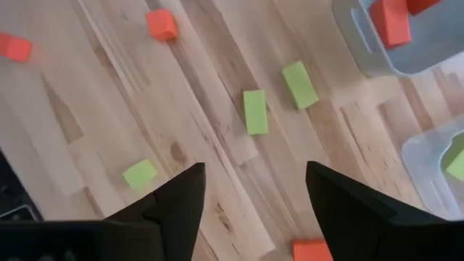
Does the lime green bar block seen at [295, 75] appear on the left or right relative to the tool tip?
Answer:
right
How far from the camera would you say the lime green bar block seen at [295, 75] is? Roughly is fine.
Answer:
roughly 33 centimetres
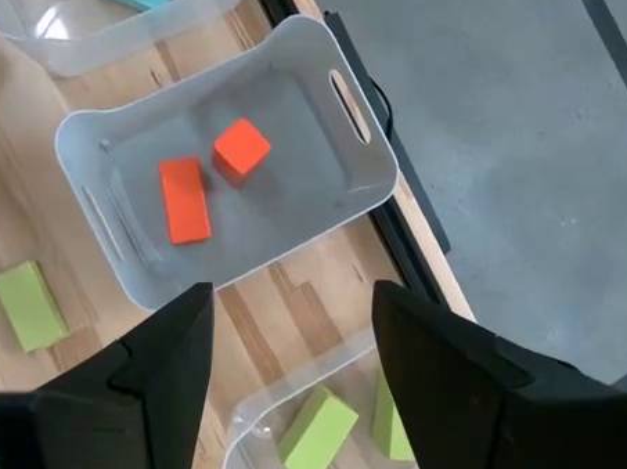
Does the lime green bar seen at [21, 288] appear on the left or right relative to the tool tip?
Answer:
left
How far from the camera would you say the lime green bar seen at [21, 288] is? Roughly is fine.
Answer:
roughly 33 centimetres
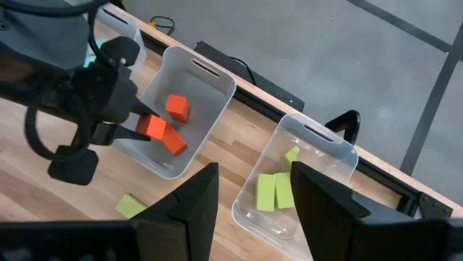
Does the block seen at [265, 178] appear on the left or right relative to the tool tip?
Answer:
right
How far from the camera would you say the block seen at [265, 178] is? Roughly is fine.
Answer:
roughly 41 centimetres
